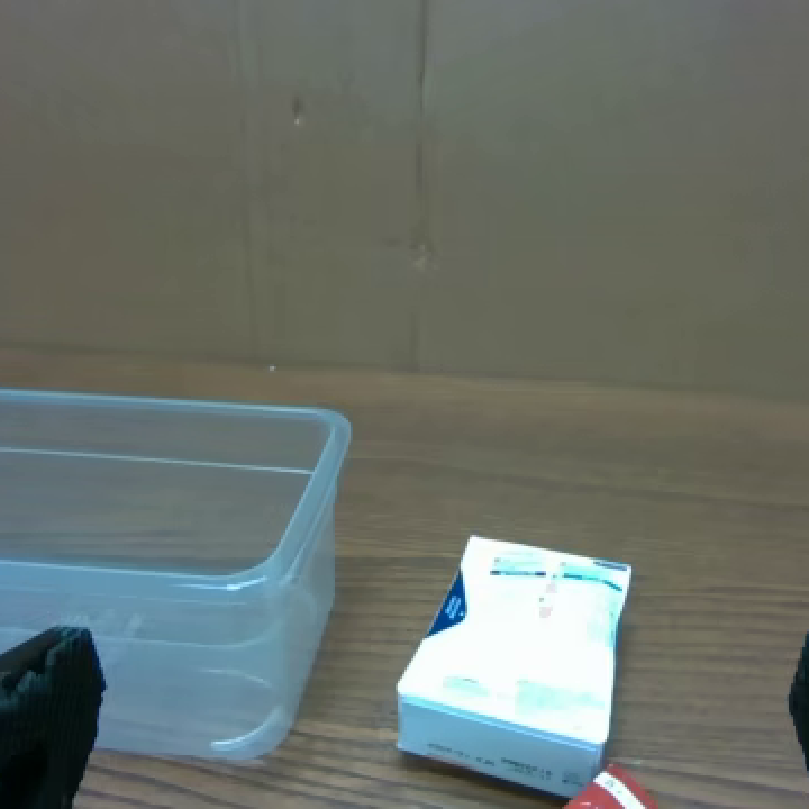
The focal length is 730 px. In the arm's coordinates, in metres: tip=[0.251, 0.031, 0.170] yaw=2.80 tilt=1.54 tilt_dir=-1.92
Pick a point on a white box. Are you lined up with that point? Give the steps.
White box: pixel (504, 686)
Where the gripper would land if lowered vertically: below the picture
Error right in the picture ~ 0.028 m
Error up in the picture ~ 0.133 m
Picture right, in the arm's axes = (cos(yaw), sin(yaw)) = (cos(2.80), sin(2.80)) = (-0.942, 0.335)
Picture up, in the arm's axes = (-sin(yaw), cos(yaw)) = (-0.335, -0.942)
Move = error right * picture right + error up * picture up = 0.028 * (-0.942, 0.335) + 0.133 * (-0.335, -0.942) = (-0.071, -0.116) m
New position = tip + move = (0.251, 0.031) + (-0.071, -0.116) = (0.180, -0.085) m
Length of the move = sqrt((-0.071)**2 + (-0.116)**2) = 0.136 m
Lined up (within 0.02 m)? 0.136 >= 0.02, so no
